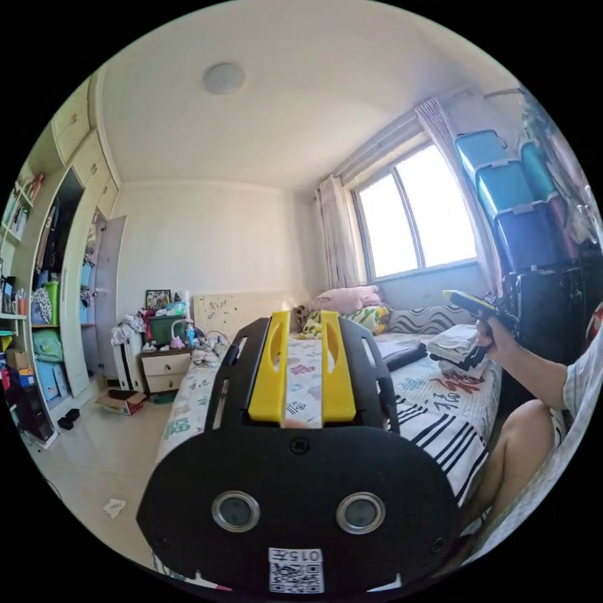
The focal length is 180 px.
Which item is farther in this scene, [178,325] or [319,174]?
[319,174]

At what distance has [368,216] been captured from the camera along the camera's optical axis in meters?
2.31

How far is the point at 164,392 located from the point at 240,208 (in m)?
2.65

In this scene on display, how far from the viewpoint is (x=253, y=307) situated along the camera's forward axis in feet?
7.56

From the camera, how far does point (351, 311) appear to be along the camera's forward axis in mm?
1778

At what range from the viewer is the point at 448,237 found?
4.508 ft

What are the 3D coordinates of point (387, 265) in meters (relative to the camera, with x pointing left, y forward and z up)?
(-1.083, 2.110, 0.552)

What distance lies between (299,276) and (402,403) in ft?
8.12

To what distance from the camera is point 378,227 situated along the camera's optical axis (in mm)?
2185

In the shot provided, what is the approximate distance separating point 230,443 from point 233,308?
2.31 meters

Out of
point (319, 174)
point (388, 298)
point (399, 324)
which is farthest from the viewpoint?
point (319, 174)

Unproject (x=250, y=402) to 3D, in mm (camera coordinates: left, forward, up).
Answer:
(22, 65, -39)

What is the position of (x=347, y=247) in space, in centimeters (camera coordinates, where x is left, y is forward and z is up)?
(-59.3, 230.6, 83.6)

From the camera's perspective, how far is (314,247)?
115.02 inches

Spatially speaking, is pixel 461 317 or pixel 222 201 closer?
pixel 461 317

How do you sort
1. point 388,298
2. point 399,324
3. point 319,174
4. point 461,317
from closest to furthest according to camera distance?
point 461,317 → point 399,324 → point 388,298 → point 319,174

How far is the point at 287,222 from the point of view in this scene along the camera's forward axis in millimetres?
2741

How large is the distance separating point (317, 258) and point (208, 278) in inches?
68.75

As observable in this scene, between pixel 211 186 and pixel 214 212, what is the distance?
21.67 inches

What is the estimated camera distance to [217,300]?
6.874 ft

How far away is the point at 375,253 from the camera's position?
228.0 centimetres

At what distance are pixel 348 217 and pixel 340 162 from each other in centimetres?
98.9

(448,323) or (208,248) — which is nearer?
(448,323)
